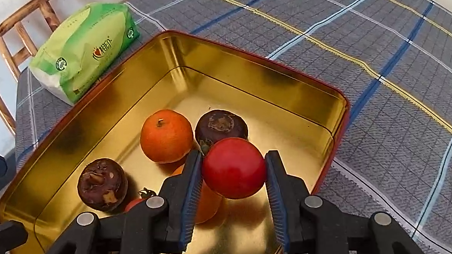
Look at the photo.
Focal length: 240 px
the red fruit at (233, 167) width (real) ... 3.1 centimeters
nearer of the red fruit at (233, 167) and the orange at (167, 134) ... the red fruit
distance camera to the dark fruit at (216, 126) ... 16.7 centimeters
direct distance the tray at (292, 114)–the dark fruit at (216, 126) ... 6.7 centimeters
